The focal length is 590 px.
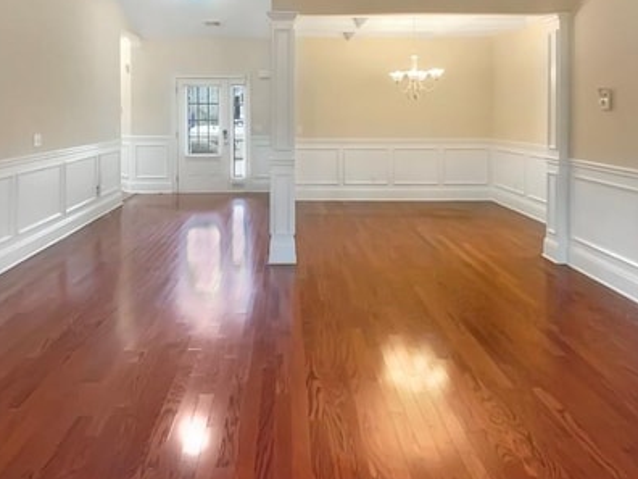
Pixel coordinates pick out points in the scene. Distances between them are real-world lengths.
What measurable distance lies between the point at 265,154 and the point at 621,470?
851 centimetres

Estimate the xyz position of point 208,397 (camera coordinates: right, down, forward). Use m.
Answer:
(-0.51, 0.73, 2.82)

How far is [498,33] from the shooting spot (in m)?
8.77

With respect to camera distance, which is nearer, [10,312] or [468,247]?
[10,312]

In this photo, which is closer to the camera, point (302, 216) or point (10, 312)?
point (10, 312)

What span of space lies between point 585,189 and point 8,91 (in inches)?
198

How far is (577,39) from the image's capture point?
5.01 m

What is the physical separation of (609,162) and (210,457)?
3.84 metres

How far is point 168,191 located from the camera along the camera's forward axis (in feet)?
33.7

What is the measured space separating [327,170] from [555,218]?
4606 millimetres

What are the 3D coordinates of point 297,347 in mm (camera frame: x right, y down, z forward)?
(-127, 607, 3450)

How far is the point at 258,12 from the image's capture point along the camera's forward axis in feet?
28.3

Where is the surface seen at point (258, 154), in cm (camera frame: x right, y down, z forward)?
(-105, -149, 1019)

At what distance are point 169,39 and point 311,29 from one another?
111 inches

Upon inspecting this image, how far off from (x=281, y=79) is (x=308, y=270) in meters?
1.71

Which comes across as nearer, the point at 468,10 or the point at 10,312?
the point at 10,312

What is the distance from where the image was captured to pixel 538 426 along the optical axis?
8.53 feet

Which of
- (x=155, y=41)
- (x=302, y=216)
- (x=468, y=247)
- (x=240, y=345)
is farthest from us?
(x=155, y=41)

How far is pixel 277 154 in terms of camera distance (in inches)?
209

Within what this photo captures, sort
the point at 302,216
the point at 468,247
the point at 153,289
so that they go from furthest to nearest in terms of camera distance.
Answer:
1. the point at 302,216
2. the point at 468,247
3. the point at 153,289

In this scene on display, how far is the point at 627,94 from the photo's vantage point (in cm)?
433

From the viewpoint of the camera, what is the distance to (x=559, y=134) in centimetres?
530

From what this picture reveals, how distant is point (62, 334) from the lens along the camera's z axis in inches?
142
